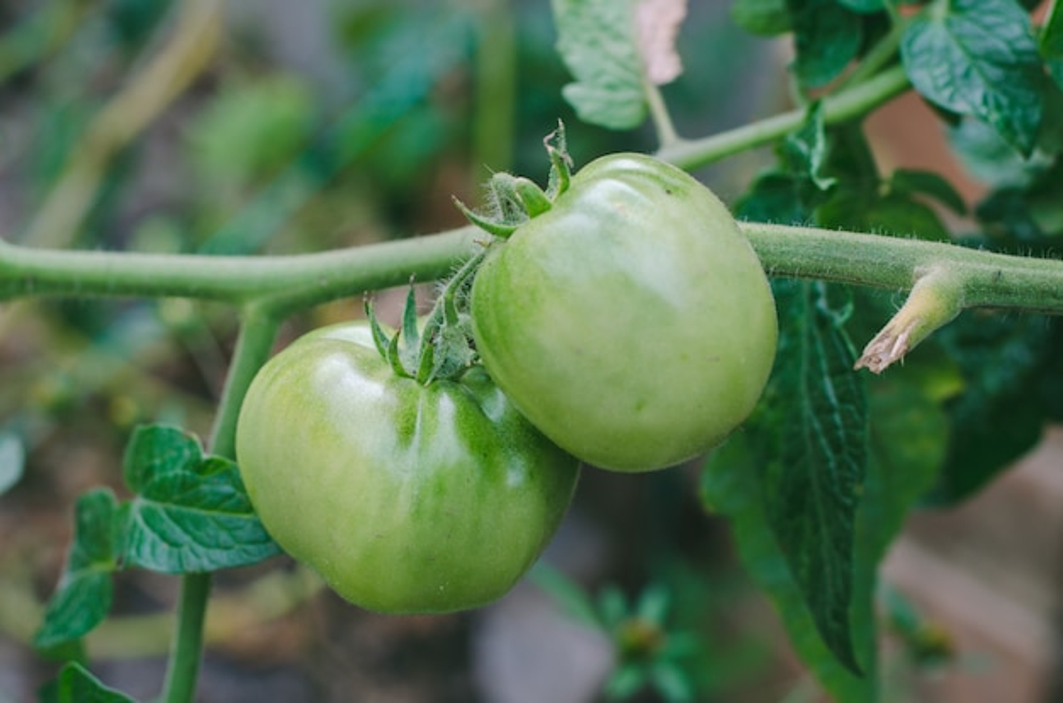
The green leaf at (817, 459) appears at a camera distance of 0.408 m.
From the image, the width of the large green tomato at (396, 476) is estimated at 0.067 m.
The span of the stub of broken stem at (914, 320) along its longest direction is 0.024 m.
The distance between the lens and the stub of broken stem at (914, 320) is 0.326 m.
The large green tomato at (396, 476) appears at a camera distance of 0.351 m.
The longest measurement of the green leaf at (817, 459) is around 0.088 m.
